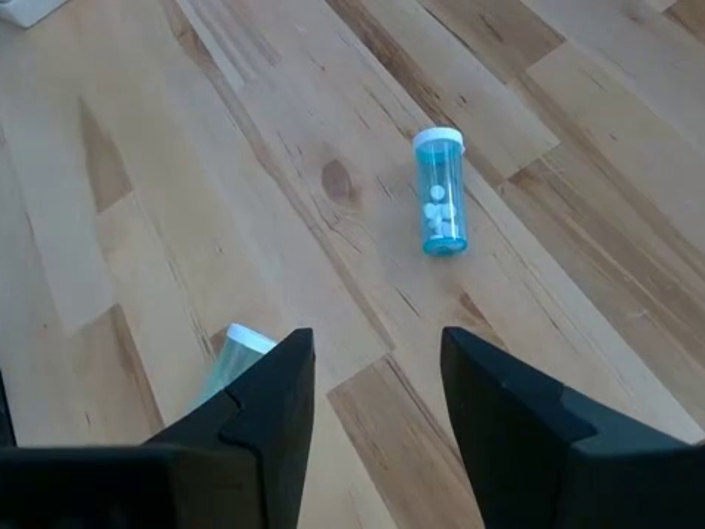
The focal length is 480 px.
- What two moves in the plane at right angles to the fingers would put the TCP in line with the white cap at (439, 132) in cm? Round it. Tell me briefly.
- Jog 4 cm to the right and 3 cm up.
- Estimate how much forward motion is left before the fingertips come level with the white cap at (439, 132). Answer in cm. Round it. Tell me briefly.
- Roughly 16 cm.
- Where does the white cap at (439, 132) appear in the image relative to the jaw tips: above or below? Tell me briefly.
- The white cap at (439, 132) appears above the jaw tips in the image.
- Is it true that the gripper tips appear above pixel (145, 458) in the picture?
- Yes.
